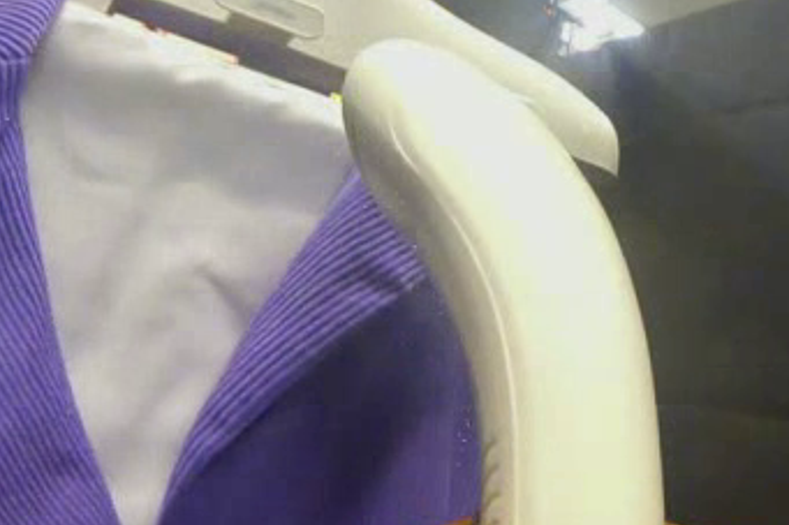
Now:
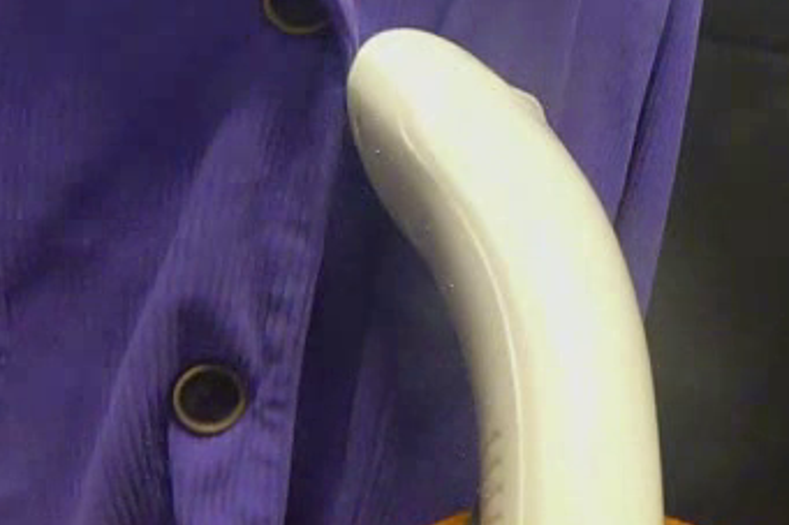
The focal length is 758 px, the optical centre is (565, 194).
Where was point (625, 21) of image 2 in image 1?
out of view
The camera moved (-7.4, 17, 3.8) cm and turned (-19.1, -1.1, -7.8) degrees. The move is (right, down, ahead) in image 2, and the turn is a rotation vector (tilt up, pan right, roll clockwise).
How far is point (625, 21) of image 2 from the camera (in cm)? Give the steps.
Same point in image 1: out of view, so can't triangulate
Estimated depth ≈ 26.6 cm
